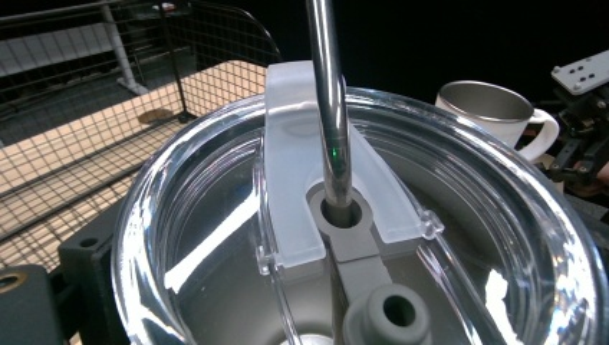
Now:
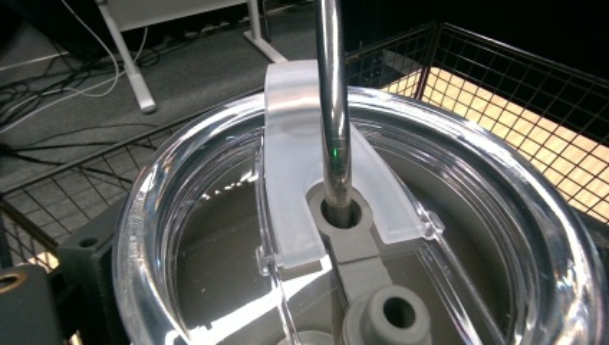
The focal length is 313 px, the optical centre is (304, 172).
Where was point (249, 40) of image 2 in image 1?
[123, 86]
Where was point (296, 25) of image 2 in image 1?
[172, 70]
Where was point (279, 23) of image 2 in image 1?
[154, 69]
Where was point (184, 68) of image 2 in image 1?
[49, 118]
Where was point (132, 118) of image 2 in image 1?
out of view
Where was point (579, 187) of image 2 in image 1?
hidden
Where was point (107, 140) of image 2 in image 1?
out of view
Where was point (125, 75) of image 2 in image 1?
out of view
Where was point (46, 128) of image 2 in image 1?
out of view
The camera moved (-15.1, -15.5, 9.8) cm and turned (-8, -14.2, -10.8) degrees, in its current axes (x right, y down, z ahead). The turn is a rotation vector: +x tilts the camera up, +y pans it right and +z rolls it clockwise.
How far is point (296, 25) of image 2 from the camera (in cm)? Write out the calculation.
Same point in image 1: (172, 70)
Lens distortion: small
Corrected for the turn = (172, 70) rotated by (8, 14.2, 10.8) degrees = (276, 11)
Disparity in x = 276 - 296 = -20 px
Pixels from centre = 276 - 304 = -28 px
Depth = (focal length * move right - pixels from centre * move ahead) / disparity = (313 * (-15.1) - (-28) * 9.8) / (-20) = (-4726.3 - (-274.4)) / (-20) = -4451.9 / (-20) = 222.6 cm
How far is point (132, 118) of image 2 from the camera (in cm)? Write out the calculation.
Same point in image 1: out of view, so can't triangulate
Depth ≈ 148.4 cm
